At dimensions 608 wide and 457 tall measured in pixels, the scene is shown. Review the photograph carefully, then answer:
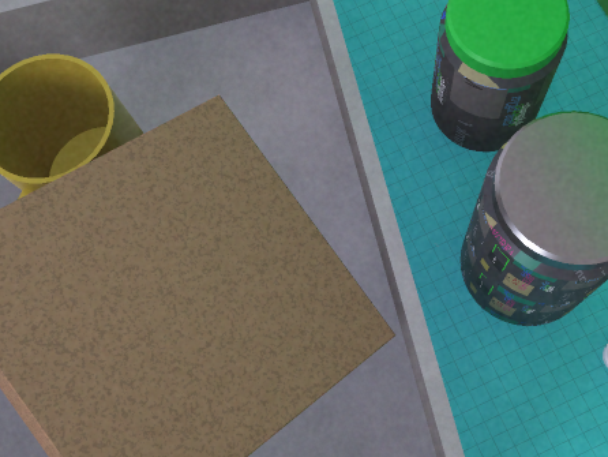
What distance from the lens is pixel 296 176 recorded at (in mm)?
547

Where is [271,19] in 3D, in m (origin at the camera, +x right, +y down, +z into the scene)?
(-0.023, -0.154, 0.585)

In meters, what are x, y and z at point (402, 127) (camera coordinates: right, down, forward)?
(0.070, -0.071, 0.553)

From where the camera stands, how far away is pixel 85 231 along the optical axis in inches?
16.04

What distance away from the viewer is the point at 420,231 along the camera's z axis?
0.530 m

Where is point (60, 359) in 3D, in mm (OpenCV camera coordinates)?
(-116, 63, 383)

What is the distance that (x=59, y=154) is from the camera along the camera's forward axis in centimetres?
56.5

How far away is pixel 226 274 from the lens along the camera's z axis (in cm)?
42.4

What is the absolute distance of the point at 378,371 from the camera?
0.502 meters

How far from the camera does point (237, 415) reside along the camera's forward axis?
40.1 cm

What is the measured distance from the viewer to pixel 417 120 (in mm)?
553

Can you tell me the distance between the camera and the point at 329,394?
0.501 m
